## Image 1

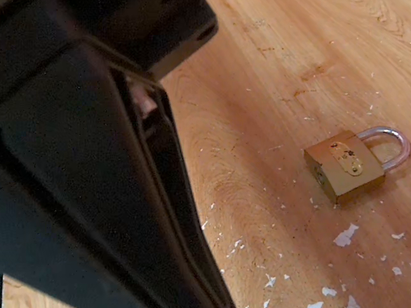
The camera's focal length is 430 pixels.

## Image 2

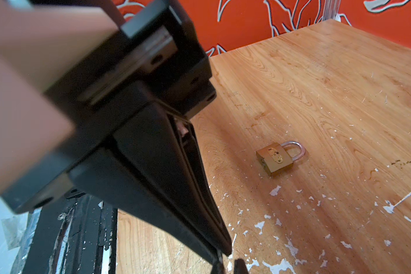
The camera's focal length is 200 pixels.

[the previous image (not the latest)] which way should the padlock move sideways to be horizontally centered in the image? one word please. left
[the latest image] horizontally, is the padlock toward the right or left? right
